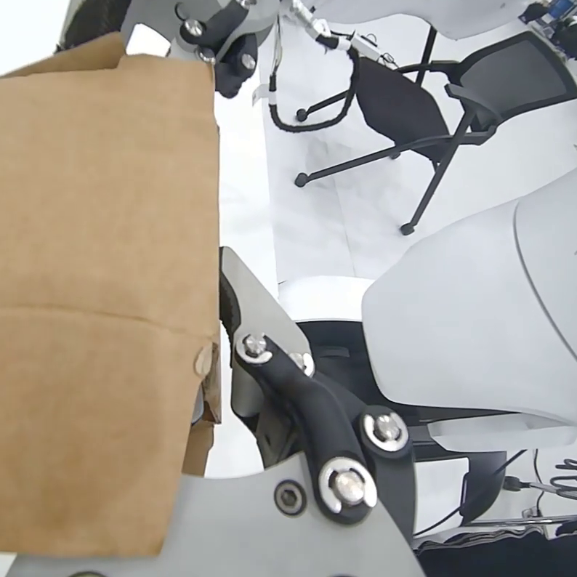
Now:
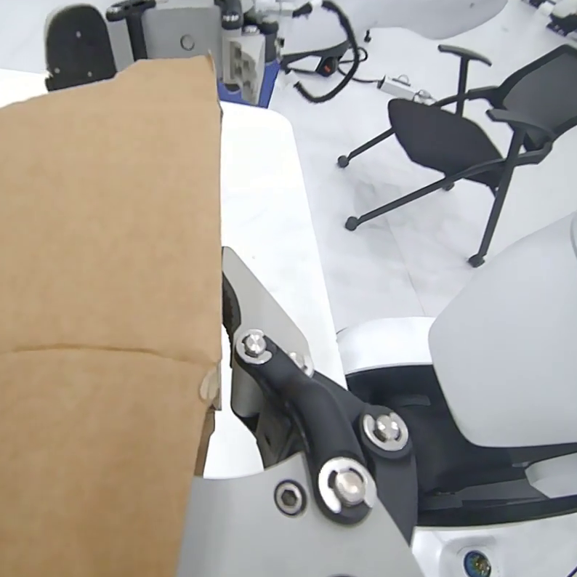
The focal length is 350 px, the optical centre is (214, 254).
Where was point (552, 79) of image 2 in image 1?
[510, 64]
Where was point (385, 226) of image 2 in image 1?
[332, 187]
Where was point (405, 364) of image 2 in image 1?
[336, 319]
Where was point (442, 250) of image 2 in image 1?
[380, 216]
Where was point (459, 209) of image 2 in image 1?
[401, 179]
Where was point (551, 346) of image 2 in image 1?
[475, 323]
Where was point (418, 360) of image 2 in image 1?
[348, 317]
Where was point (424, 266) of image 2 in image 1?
[361, 229]
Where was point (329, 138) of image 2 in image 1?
[292, 88]
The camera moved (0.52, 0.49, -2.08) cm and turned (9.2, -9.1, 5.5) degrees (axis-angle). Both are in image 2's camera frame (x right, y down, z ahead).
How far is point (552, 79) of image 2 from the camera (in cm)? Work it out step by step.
Match in image 1: (510, 64)
Lens distortion: too large to triangulate
Depth by eye ≈ 117.1 cm
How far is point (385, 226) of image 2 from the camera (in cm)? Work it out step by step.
Match in image 1: (332, 187)
Lens distortion: small
Corrected for the turn = (332, 187) rotated by (-9.2, 9.1, -5.5) degrees = (390, 227)
Parallax in x = 390 − 385 = 5 px, too small to triangulate
Depth by eye ≈ 156.2 cm
